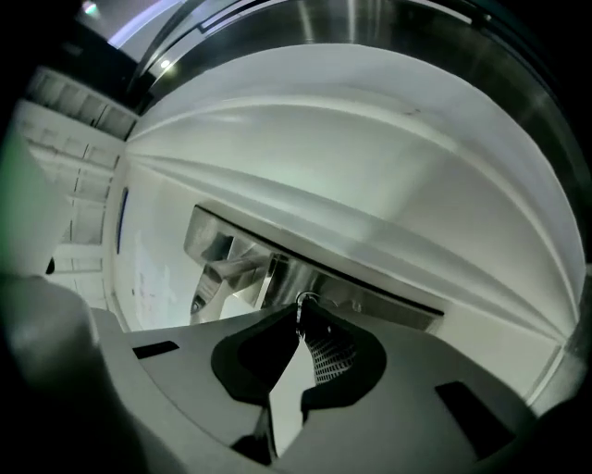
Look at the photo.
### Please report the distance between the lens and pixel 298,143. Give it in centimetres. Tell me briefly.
Somewhere near 9.6 centimetres.

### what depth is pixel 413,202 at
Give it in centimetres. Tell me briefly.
Around 8.0 centimetres.

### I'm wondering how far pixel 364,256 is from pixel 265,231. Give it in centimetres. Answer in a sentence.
It's about 9.9 centimetres.

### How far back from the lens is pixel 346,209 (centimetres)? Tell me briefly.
Depth: 9.4 centimetres.

